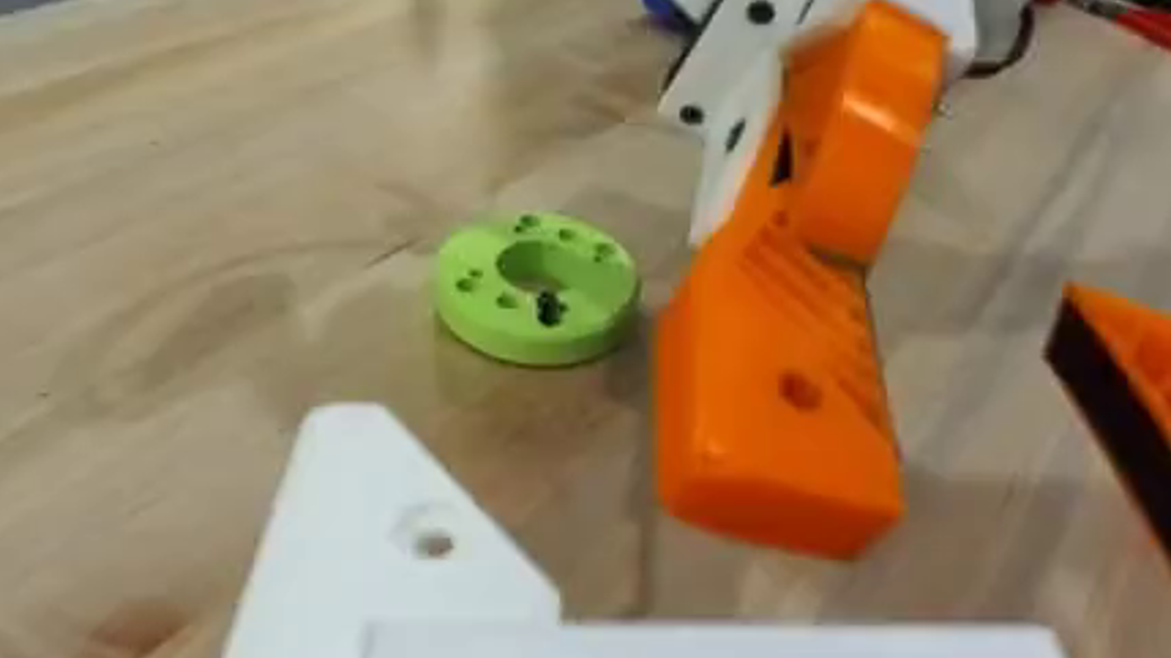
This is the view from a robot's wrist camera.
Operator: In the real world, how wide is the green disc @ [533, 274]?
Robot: I'd say 84 mm.
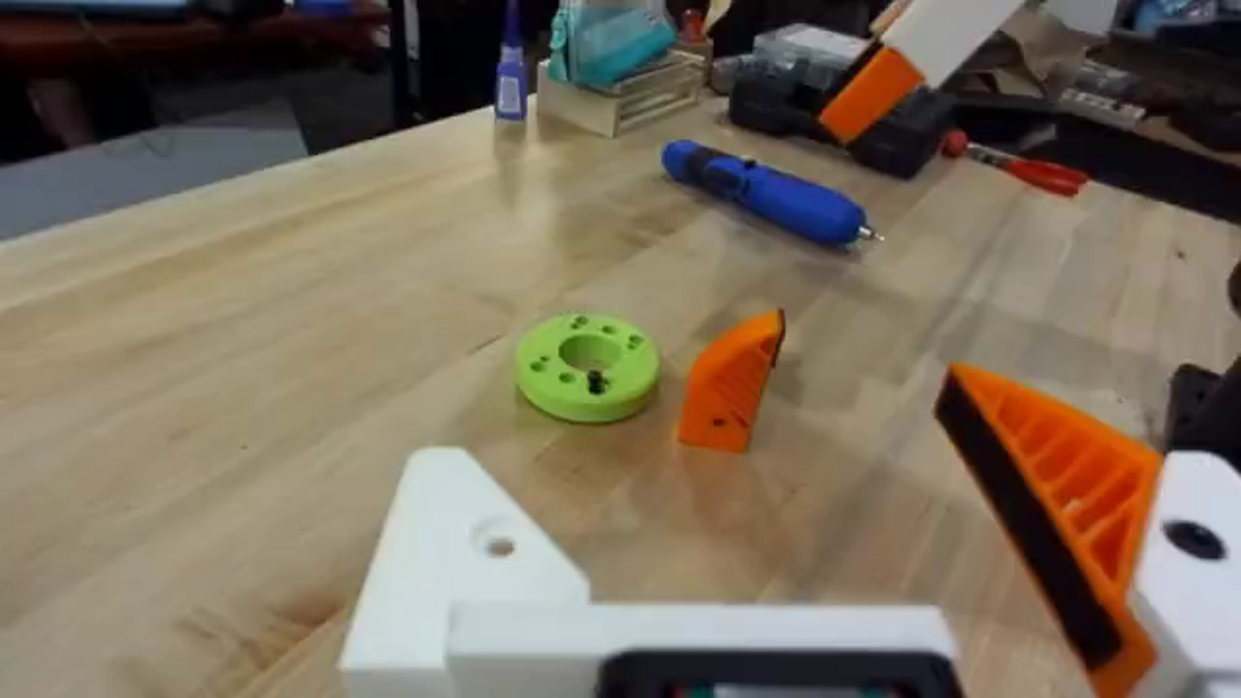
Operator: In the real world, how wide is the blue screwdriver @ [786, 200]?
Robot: I'd say 44 mm.
